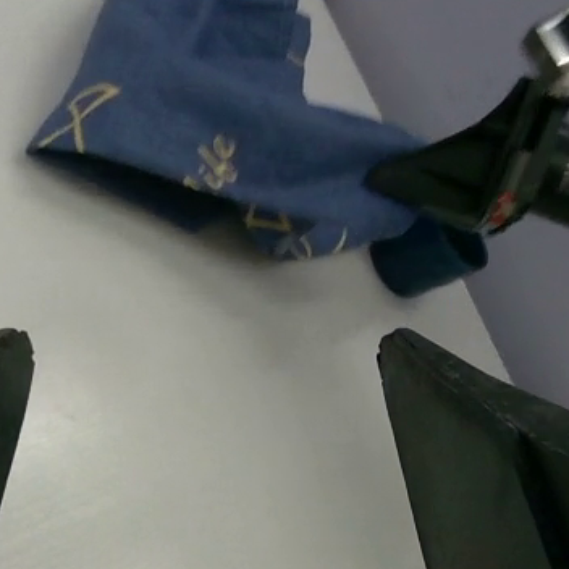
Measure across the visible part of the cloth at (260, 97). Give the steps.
Real size ≈ 22.9 cm
Endpoints: (98, 18), (385, 158)
Size in the image = sqrt((385 - 98)^2 + (158 - 18)^2) = 319 px
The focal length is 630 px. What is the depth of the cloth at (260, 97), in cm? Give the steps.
Distance from the camera = focal length * real size / size in the image = 630 * 22.9 / 319 = 45.2 cm
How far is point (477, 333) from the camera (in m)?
0.750
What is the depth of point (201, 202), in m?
0.512
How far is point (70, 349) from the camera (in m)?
0.377
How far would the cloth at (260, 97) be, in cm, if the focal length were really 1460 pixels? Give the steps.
Distance from the camera = focal length * real size / size in the image = 1460 * 22.9 / 319 = 104.8 cm
